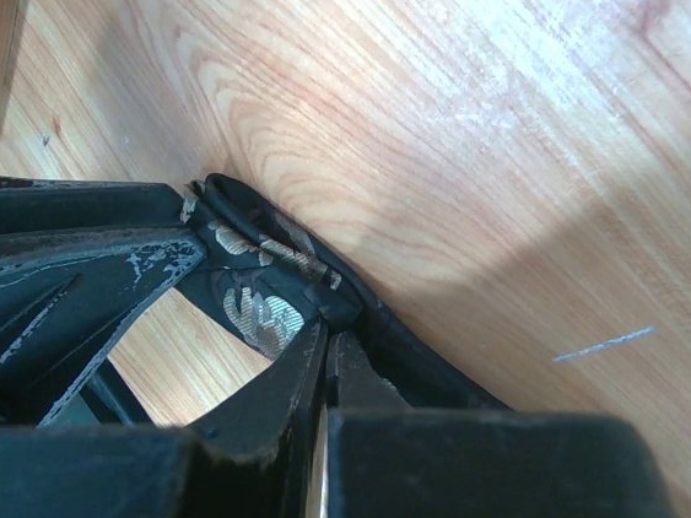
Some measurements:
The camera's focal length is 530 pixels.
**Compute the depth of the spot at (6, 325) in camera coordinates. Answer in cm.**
13.4 cm

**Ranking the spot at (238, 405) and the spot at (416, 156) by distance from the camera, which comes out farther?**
the spot at (416, 156)

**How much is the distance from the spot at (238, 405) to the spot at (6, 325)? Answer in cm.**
8.4 cm

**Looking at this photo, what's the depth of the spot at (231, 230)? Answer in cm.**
14.9 cm

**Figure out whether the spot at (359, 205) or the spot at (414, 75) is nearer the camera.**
the spot at (414, 75)

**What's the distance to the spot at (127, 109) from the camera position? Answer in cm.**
18.2 cm

